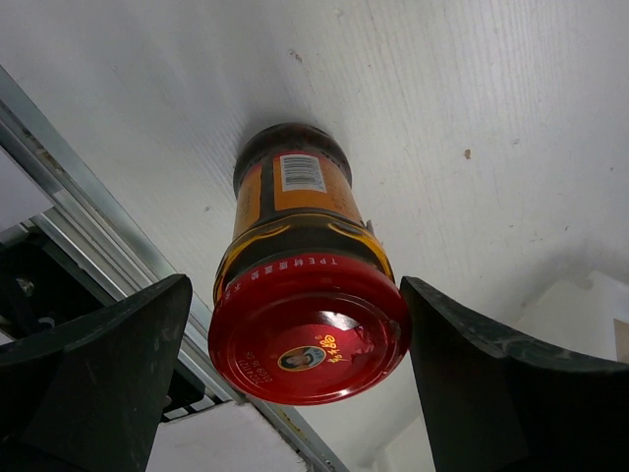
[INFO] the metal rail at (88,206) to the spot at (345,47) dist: 18.1 cm
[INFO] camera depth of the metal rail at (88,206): 24.1 cm
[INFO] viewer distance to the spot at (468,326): 9.1 cm
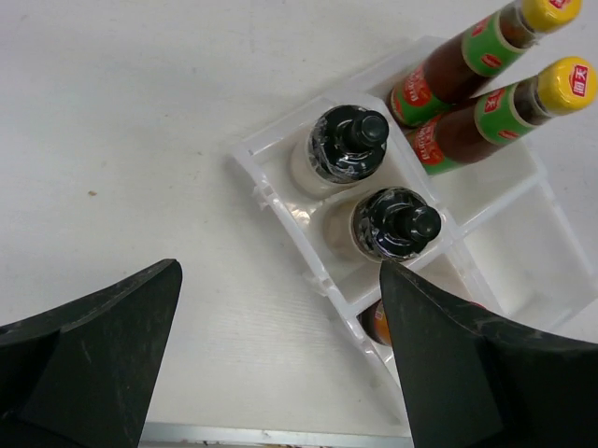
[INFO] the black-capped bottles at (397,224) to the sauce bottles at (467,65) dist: 13.6 cm
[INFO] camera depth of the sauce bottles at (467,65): 27.8 cm
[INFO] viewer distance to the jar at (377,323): 33.3 cm
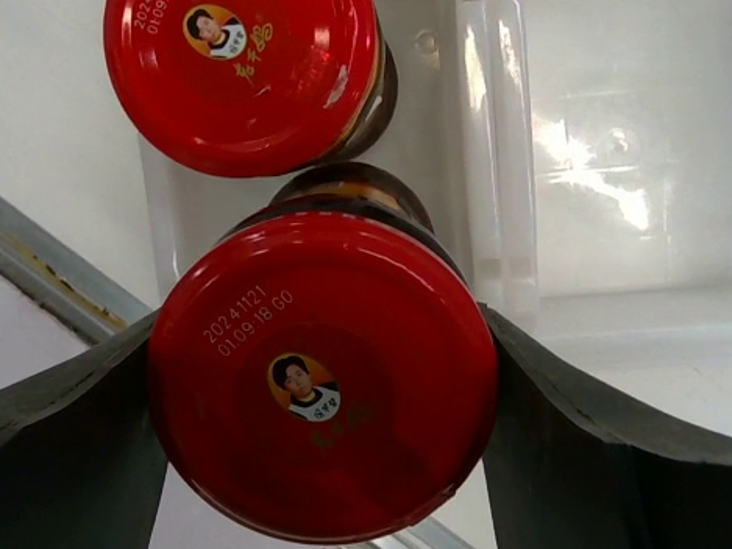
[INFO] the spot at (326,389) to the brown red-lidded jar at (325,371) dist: 0.3 cm
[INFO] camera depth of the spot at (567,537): 8.5 cm
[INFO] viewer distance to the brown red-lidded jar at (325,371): 11.3 cm
